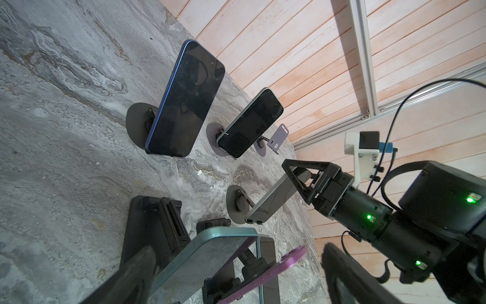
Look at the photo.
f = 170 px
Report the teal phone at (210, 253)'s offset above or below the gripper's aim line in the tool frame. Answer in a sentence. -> In the gripper frame, the vertical correction needed to align with the teal phone at (210, 253) is 4.1cm down.
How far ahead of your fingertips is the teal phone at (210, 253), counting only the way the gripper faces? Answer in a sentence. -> The fingertips would draw even with the teal phone at (210, 253) after a forward move of 2.8cm.
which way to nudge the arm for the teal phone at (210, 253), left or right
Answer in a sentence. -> Relative to the end effector, the teal phone at (210, 253) falls on the left.
